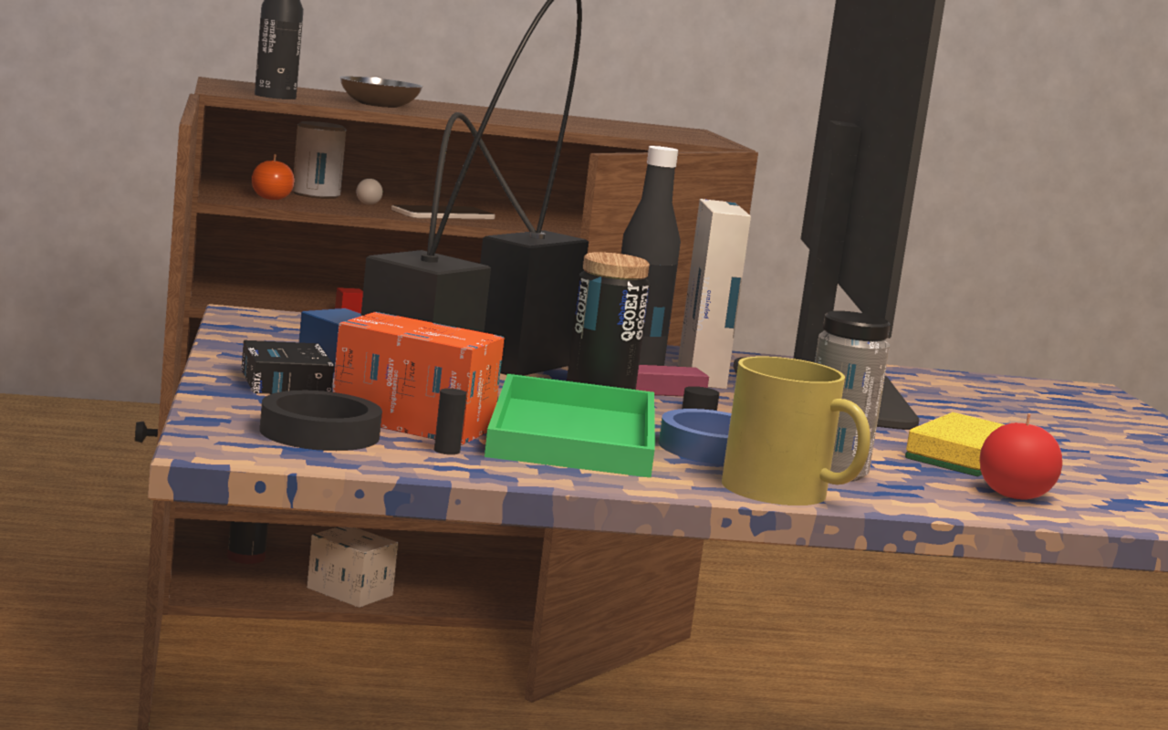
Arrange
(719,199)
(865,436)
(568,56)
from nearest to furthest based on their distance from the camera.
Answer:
(865,436)
(719,199)
(568,56)

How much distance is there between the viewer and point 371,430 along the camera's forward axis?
1448 mm

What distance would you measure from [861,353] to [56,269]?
260.8 cm

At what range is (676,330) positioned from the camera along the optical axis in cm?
259.6

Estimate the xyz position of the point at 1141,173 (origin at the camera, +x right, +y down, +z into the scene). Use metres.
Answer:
(1.300, -0.446, 4.134)

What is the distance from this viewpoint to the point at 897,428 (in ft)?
5.682

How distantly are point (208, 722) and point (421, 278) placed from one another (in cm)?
98.3

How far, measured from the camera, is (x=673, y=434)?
1.540 metres

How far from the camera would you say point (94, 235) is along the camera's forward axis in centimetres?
371.8

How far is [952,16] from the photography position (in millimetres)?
3957

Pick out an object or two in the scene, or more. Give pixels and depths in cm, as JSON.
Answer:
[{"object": "jar", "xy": [609, 320], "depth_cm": 166.7}, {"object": "cylinder", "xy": [450, 421], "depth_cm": 144.9}]

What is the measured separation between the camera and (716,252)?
178.1 centimetres

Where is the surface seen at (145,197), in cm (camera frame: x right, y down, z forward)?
(-91.9, -35.1, 371.9)

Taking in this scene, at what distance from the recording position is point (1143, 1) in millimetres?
4034

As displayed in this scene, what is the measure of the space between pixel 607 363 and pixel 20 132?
7.678ft

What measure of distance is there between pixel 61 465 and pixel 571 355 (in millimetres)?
1902

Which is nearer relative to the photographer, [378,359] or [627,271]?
[378,359]

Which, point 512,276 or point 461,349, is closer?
point 461,349
